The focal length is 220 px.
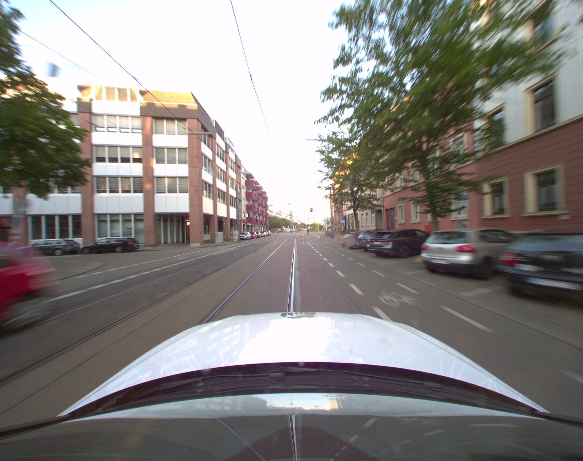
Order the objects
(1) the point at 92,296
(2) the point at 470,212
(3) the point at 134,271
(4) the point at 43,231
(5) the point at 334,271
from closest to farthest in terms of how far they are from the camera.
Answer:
1. (1) the point at 92,296
2. (5) the point at 334,271
3. (3) the point at 134,271
4. (2) the point at 470,212
5. (4) the point at 43,231

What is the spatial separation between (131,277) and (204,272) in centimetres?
263

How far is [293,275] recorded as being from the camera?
7.07 meters

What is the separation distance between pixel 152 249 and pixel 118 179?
913 cm

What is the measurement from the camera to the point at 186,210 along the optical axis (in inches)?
986

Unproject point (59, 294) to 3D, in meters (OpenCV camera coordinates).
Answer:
(-4.62, 1.26, 4.28)

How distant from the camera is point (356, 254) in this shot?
13800 millimetres

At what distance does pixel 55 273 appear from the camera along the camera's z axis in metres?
4.19

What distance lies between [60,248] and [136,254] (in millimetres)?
16020

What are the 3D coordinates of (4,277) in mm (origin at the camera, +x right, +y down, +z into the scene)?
(-4587, 755, 3434)

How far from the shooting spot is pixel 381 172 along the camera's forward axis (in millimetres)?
10459

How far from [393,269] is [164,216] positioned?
27888 mm

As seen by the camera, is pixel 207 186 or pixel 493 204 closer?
pixel 493 204

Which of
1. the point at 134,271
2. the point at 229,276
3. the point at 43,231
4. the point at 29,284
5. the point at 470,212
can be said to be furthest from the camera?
the point at 43,231

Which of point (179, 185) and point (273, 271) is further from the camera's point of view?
point (179, 185)

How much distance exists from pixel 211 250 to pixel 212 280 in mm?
12785

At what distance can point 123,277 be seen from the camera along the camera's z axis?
807 centimetres

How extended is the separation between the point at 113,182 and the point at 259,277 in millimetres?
26280

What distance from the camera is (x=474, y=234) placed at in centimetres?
645

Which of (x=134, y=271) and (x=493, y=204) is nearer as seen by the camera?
(x=134, y=271)

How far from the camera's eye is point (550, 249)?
3987mm

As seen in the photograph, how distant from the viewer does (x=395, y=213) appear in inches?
924

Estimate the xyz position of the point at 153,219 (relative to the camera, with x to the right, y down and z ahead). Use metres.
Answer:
(-15.87, -1.04, 24.40)
